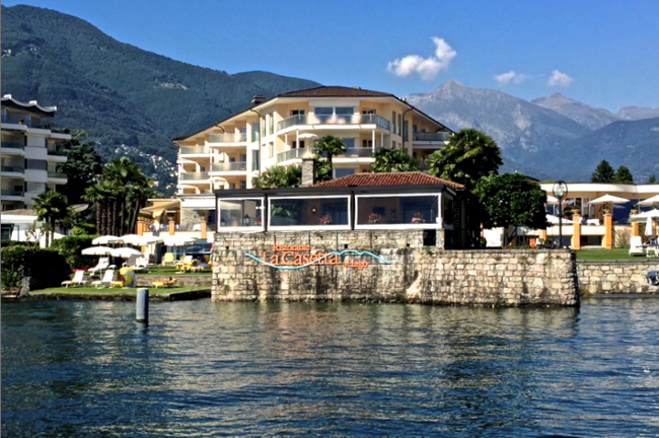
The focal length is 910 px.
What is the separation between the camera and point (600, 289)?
146ft

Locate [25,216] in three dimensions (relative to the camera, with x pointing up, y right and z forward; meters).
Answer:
(0.20, -24.25, 72.38)

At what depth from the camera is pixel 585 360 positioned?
83.2 feet

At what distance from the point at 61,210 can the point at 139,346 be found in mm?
38762

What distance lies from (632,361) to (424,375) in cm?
623

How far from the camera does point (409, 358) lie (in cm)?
2578

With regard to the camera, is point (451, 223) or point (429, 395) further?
point (451, 223)

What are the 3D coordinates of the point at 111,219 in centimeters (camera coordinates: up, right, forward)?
(-4, -1650, 6844)

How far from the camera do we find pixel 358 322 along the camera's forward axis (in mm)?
33938

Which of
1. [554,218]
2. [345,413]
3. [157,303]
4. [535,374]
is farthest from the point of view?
[554,218]

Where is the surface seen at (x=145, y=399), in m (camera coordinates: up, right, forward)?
(-4.12, -4.19, 20.64)

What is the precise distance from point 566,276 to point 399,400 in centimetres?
2021

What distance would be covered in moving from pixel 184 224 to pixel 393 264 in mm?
40379

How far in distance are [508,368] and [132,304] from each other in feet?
78.7

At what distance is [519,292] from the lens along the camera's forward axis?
128 feet

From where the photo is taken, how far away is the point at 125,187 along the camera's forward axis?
68.1 metres

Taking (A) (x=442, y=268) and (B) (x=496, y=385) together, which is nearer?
(B) (x=496, y=385)

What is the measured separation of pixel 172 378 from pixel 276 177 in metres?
42.2

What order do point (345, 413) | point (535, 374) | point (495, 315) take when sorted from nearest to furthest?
1. point (345, 413)
2. point (535, 374)
3. point (495, 315)

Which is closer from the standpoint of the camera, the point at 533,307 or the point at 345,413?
the point at 345,413

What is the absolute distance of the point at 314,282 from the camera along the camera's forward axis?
1678 inches

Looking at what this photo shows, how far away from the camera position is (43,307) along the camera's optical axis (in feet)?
138

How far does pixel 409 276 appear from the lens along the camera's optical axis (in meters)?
41.3
